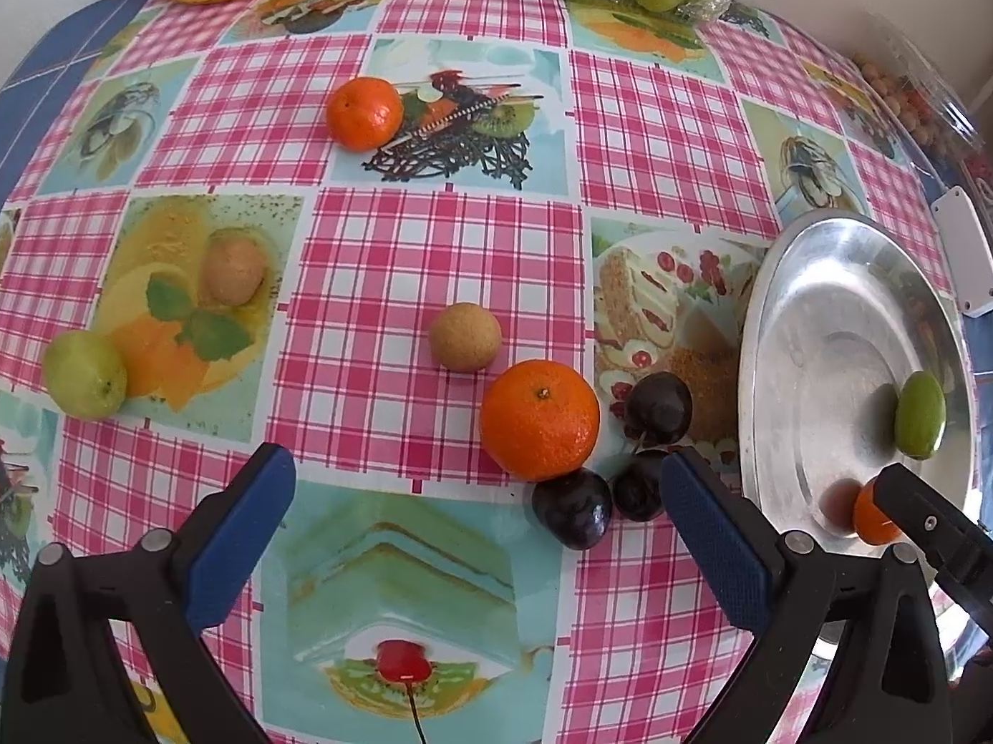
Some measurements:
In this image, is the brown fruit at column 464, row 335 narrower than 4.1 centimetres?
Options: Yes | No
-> Yes
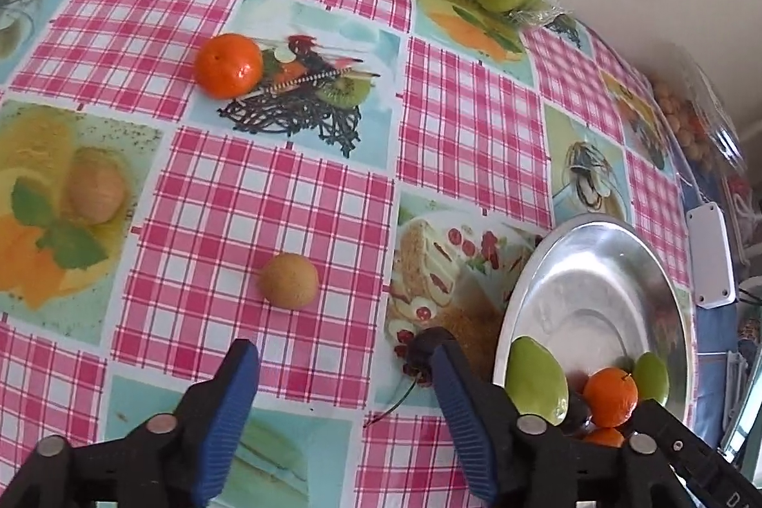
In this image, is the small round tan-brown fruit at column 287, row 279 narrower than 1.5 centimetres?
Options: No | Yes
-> No
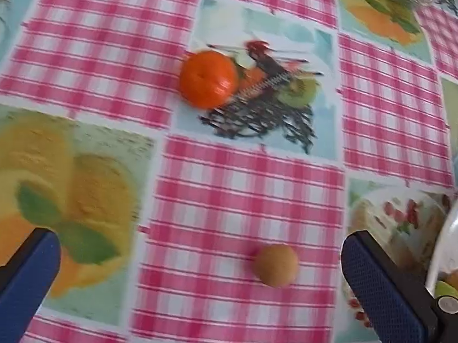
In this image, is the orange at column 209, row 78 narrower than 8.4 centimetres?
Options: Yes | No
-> Yes
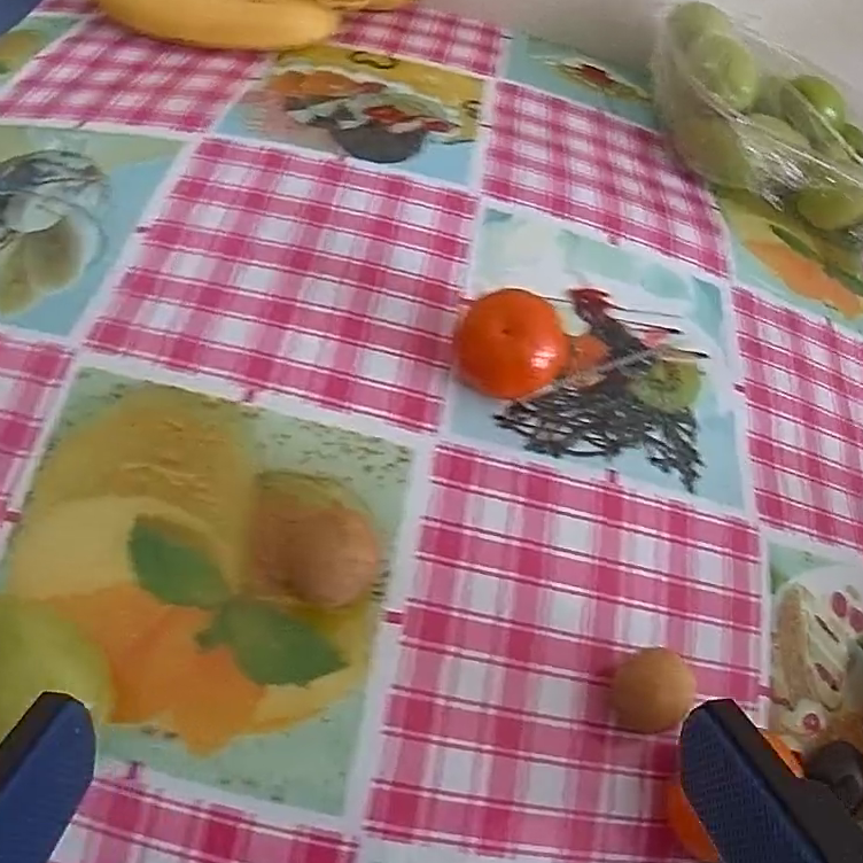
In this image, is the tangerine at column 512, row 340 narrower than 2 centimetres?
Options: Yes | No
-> No
